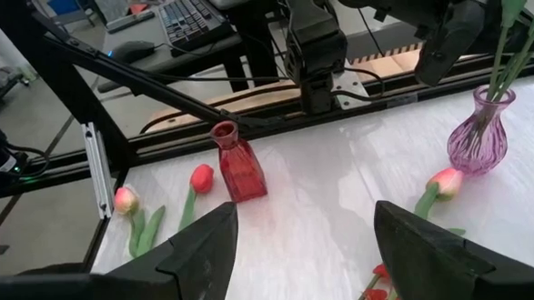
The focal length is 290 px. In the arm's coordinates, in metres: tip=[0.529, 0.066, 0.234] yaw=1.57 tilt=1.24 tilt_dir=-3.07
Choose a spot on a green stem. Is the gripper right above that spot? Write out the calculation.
Green stem: pixel (377, 276)
Where the gripper would land: below the picture
Offset right in the picture ≈ 0.048 m
Offset up in the picture ≈ 0.089 m
Picture right, in the arm's axes = (cos(yaw), sin(yaw)) = (cos(1.57), sin(1.57)) = (0.001, 1.000)
Picture up, in the arm's axes = (-sin(yaw), cos(yaw)) = (-1.000, 0.001)
Move = offset right · picture right + offset up · picture up = 0.048 · (0.001, 1.000) + 0.089 · (-1.000, 0.001) = (-0.089, 0.048) m
Goal = tip + move = (0.529, 0.066) + (-0.089, 0.048) = (0.440, 0.114) m
Length of the move = √((-0.089)² + 0.048²) = 0.101 m
Lined up (within 0.02 m)? 0.101 ≥ 0.02, so no
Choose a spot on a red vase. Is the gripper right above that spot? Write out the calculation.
Red vase: pixel (242, 172)
Where the gripper would land: below the picture
Offset right in the picture ≈ -0.096 m
Offset up in the picture ≈ 0.223 m
Picture right, in the arm's axes = (cos(yaw), sin(yaw)) = (cos(1.57), sin(1.57)) = (0.001, 1.000)
Picture up, in the arm's axes = (-sin(yaw), cos(yaw)) = (-1.000, 0.001)
Move = offset right · picture right + offset up · picture up = -0.096 · (0.001, 1.000) + 0.223 · (-1.000, 0.001) = (-0.223, -0.096) m
Goal = tip + move = (0.529, 0.066) + (-0.223, -0.096) = (0.306, -0.030) m
Length of the move = √((-0.223)² + (-0.096)²) = 0.243 m
Lined up (within 0.02 m)? 0.243 ≥ 0.02, so no
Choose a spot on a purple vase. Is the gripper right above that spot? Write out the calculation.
Purple vase: pixel (477, 142)
Where the gripper would land: below the picture
Offset right in the picture ≈ 0.188 m
Offset up in the picture ≈ 0.202 m
Picture right, in the arm's axes = (cos(yaw), sin(yaw)) = (cos(1.57), sin(1.57)) = (0.001, 1.000)
Picture up, in the arm's axes = (-sin(yaw), cos(yaw)) = (-1.000, 0.001)
Move = offset right · picture right + offset up · picture up = 0.188 · (0.001, 1.000) + 0.202 · (-1.000, 0.001) = (-0.202, 0.188) m
Goal = tip + move = (0.529, 0.066) + (-0.202, 0.188) = (0.327, 0.254) m
Length of the move = √((-0.202)² + 0.188²) = 0.276 m
Lined up (within 0.02 m)? 0.276 ≥ 0.02, so no
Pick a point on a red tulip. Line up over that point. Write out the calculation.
Red tulip: pixel (201, 177)
Where the gripper would land: below the picture
Offset right in the picture ≈ -0.169 m
Offset up in the picture ≈ 0.251 m
Picture right, in the arm's axes = (cos(yaw), sin(yaw)) = (cos(1.57), sin(1.57)) = (0.001, 1.000)
Picture up, in the arm's axes = (-sin(yaw), cos(yaw)) = (-1.000, 0.001)
Move = offset right · picture right + offset up · picture up = -0.169 · (0.001, 1.000) + 0.251 · (-1.000, 0.001) = (-0.251, -0.169) m
Goal = tip + move = (0.529, 0.066) + (-0.251, -0.169) = (0.278, -0.103) m
Length of the move = √((-0.251)² + (-0.169)²) = 0.303 m
Lined up before moving (within 0.02 m)? 0.303 ≥ 0.02, so no
